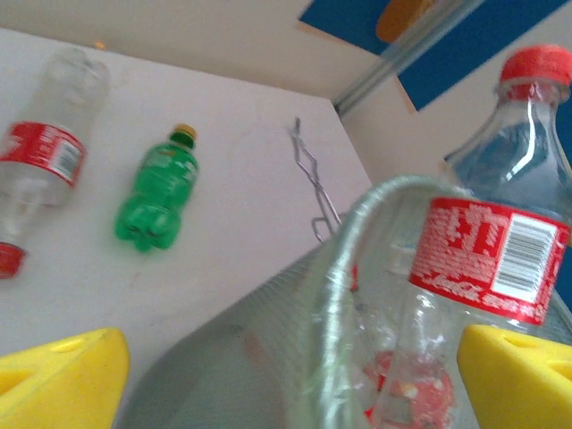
**In an upside-down mirrored copy of this picture, flipped only top to bottom, which half holds the green bottle located at x=149, y=214: right or left?**
left

**If I slice the image with a vertical cut through the gripper, which piece, right or left, would not contain the green bottle located at x=149, y=214?**
right

**To centre the yellow cap located at x=185, y=129 by extending the frame, which side should I extend, left or right?**
left

